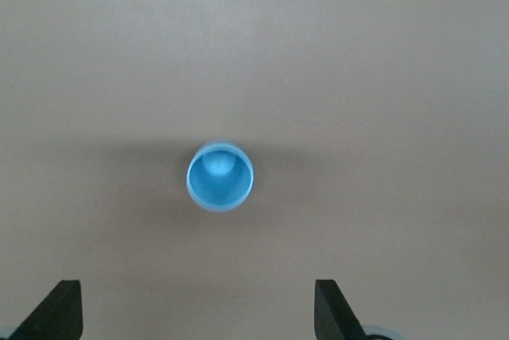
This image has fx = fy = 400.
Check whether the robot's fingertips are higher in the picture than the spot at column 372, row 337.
yes

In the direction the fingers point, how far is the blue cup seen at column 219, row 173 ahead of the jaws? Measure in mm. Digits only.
398

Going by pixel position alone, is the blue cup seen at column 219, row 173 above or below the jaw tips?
above

